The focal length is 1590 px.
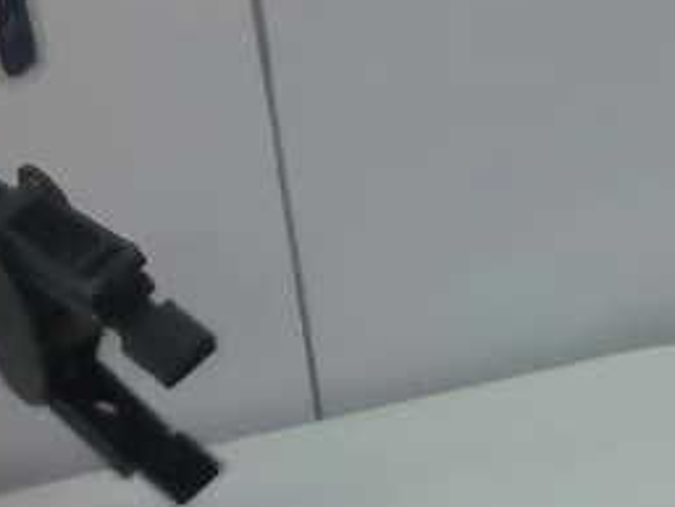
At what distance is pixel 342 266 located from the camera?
2.671 ft

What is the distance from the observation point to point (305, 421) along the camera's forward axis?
822mm

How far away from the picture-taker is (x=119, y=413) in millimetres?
567

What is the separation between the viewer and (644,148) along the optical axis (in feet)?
2.804

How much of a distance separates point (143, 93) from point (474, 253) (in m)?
0.190

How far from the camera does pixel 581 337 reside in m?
0.864

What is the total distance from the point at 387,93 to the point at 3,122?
0.184 m

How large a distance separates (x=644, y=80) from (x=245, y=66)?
21.7 centimetres

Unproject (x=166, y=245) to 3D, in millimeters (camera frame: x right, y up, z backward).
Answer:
(-82, 3, -786)

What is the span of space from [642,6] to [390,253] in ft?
0.611

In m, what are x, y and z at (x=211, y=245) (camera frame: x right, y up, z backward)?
(-0.061, 0.004, -0.792)

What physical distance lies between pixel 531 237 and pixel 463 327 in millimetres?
60

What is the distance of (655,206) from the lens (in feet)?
2.834

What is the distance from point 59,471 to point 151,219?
132mm

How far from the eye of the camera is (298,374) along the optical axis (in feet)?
2.682

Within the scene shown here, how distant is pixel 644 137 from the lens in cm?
85.3

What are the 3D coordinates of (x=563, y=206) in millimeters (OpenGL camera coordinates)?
(120, 26, -846)

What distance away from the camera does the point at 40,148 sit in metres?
0.761
